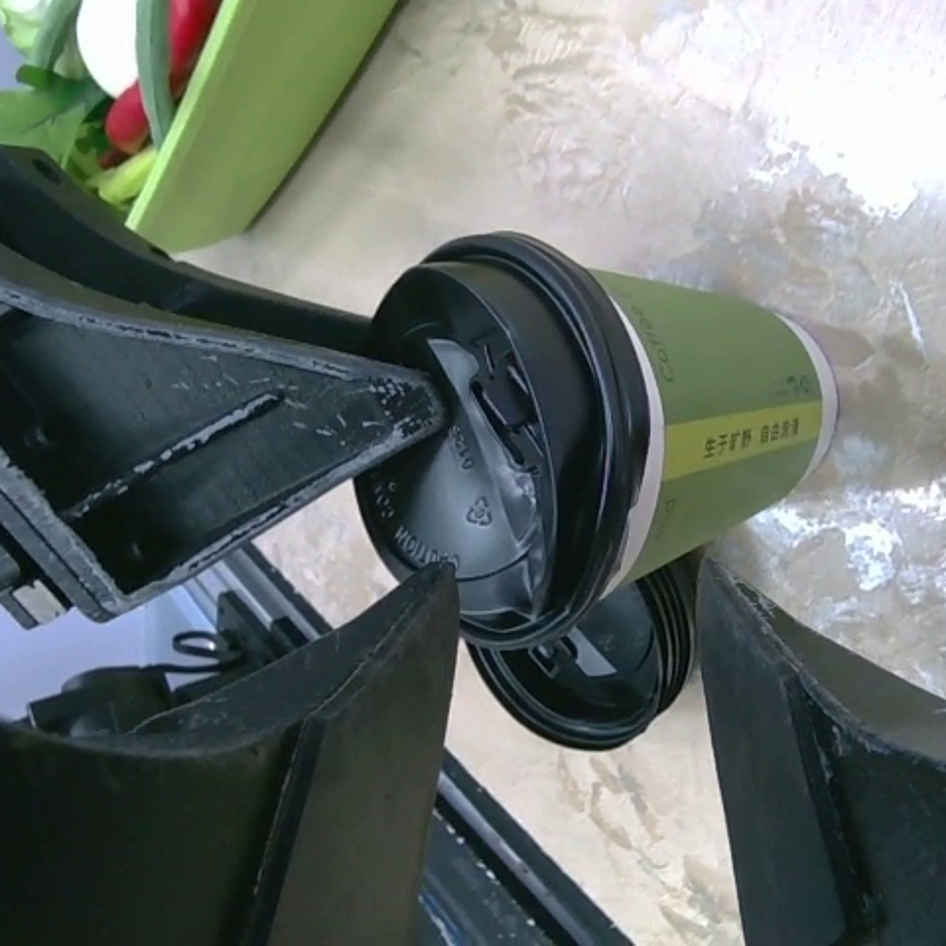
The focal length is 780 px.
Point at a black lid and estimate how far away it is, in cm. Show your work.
Location: (519, 497)
Edge pixels: (488, 645), (518, 237)
Size in the image = √((518 - 488)² + (645 - 237)²) = 409 px
Actual size ≈ 8.6 cm
Depth = focal length × actual size / size in the image = 780 × 8.6 / 409 = 16.4 cm
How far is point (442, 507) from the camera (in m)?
0.174
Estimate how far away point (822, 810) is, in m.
0.070
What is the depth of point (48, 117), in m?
0.427
